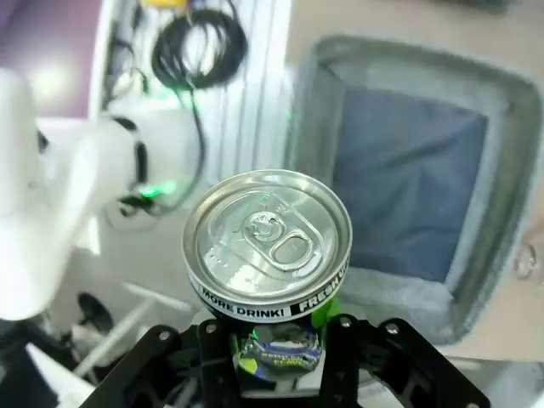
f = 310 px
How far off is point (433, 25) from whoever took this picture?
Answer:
Roughly 24.8 centimetres
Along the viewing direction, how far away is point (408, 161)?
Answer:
Roughly 29.9 centimetres
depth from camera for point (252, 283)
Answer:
Roughly 10.0 centimetres
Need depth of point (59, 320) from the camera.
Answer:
Roughly 192.8 centimetres
